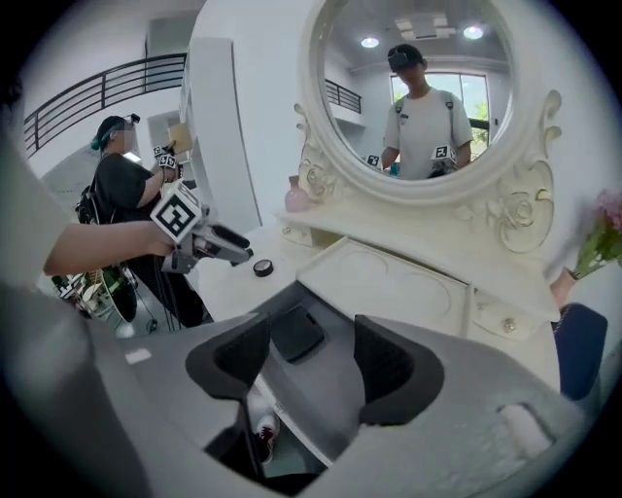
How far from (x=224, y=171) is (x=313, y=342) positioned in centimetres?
91.6

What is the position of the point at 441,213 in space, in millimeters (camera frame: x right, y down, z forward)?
(270, -64, 240)

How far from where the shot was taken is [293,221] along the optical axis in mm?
414

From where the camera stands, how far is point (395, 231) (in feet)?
0.948

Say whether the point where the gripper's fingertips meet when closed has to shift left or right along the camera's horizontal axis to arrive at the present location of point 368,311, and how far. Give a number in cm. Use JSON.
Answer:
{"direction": "right", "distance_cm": 7.9}

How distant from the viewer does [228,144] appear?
674 mm

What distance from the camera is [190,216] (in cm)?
19.5

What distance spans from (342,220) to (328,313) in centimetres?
22.7

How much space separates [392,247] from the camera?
249 millimetres

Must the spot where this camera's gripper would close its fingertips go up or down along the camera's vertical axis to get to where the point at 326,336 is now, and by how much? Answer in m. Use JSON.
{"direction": "down", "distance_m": 0.091}

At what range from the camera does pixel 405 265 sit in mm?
220

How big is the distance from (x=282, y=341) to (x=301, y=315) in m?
0.054

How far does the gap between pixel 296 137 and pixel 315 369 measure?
0.584m

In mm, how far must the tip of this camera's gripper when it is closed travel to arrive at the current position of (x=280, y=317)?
152

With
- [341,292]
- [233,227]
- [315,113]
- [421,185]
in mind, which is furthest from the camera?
[233,227]

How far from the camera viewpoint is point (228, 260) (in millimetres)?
275

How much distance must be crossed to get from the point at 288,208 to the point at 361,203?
0.719 ft

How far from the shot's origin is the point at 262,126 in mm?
544

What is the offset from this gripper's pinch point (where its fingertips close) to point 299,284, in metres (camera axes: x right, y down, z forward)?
(-0.011, 0.014, 0.134)

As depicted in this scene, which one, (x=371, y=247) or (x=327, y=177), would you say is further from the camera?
(x=327, y=177)

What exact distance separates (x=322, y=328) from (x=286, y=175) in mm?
582

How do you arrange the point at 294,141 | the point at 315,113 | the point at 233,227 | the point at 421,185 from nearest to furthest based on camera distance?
the point at 421,185
the point at 315,113
the point at 294,141
the point at 233,227

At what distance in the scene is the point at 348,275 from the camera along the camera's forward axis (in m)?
0.221

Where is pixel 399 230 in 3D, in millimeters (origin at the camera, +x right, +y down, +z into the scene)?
(196, -32, 292)

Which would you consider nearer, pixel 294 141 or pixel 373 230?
pixel 373 230

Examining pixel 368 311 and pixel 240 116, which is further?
pixel 240 116

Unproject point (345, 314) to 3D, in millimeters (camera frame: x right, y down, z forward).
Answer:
(43, 87, 169)
